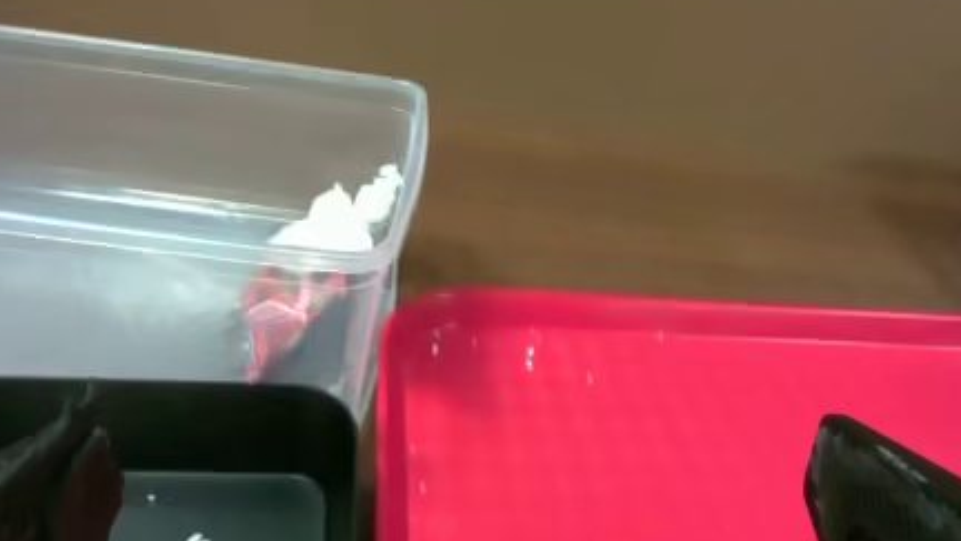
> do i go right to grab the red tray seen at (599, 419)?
Yes
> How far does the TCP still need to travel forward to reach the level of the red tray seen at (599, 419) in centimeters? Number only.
19.0
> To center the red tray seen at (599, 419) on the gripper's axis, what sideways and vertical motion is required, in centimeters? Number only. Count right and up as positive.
(6.5, -17.1)
